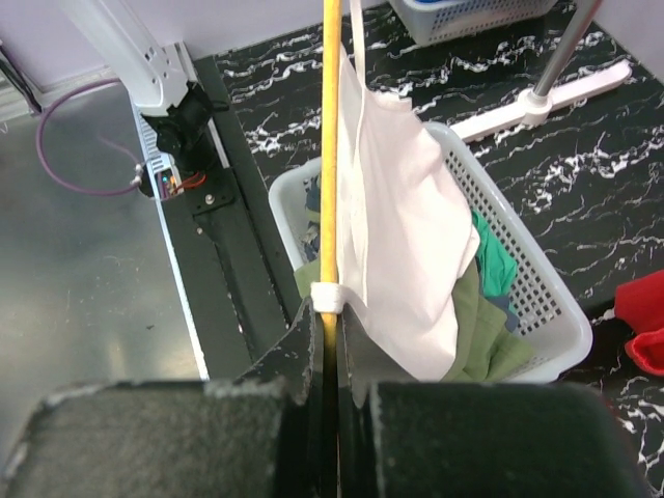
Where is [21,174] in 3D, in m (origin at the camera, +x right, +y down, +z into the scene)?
(-0.539, -0.135, 0.687)

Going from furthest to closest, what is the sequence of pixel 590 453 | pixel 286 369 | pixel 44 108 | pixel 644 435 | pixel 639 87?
pixel 44 108, pixel 639 87, pixel 644 435, pixel 286 369, pixel 590 453

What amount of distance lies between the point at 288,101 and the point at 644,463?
0.723 m

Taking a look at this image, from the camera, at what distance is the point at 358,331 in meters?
0.108

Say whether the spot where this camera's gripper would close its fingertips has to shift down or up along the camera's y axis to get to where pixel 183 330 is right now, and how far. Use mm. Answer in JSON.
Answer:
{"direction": "down", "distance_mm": 86}

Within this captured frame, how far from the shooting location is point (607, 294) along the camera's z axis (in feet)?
1.790

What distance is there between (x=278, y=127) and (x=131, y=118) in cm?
27.4

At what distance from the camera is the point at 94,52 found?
0.758 metres

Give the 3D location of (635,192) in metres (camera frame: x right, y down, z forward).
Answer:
(0.454, -0.092, 0.609)

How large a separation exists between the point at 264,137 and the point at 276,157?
4.9 cm

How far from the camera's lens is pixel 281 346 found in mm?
97

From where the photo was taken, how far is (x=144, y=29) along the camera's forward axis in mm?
465

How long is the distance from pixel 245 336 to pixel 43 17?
646 mm

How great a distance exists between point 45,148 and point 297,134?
450 millimetres

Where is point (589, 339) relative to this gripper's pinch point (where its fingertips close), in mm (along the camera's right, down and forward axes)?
(266, 70, 269)

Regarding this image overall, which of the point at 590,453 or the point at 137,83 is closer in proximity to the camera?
the point at 590,453

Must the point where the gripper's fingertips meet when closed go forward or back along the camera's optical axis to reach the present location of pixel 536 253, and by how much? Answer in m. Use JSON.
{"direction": "forward", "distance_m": 0.310}

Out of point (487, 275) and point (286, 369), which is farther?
point (487, 275)

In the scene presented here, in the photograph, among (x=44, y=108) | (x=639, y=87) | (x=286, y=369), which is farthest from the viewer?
(x=44, y=108)

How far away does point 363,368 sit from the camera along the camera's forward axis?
8.3 centimetres

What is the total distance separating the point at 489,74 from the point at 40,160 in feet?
2.645

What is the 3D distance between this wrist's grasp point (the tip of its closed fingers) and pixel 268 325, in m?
0.417

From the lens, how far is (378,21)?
0.804 metres

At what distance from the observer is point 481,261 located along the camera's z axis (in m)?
0.494

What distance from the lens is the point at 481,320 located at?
0.439 metres

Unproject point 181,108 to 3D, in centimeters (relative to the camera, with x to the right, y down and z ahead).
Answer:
(-20.5, -19.2, 53.3)

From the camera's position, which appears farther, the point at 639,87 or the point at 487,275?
the point at 639,87
